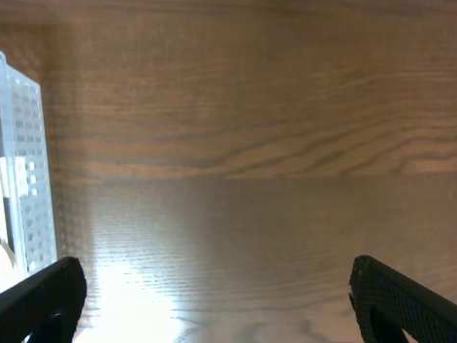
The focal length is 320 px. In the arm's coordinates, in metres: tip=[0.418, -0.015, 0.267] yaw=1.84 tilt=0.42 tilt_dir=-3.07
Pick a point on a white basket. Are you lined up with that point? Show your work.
White basket: at (19, 139)
Where the gripper would land: (192, 192)
Error right in the image: about -0.162 m
Error up in the image: about 0.056 m
Image right, in the arm's axes = (cos(yaw), sin(yaw)) = (cos(1.84), sin(1.84)) = (-0.266, 0.964)
Image up, in the arm's axes = (-sin(yaw), cos(yaw)) = (-0.964, -0.266)
Move = error right * image right + error up * image up = -0.162 * (-0.266, 0.964) + 0.056 * (-0.964, -0.266) = (-0.011, -0.171) m
Target = tip + move = (0.418, -0.015) + (-0.011, -0.171) = (0.407, -0.186) m
Distance to move = sqrt((-0.011)^2 + (-0.171)^2) = 0.171 m
Lined up (within 0.02 m)? 0.171 >= 0.02, so no
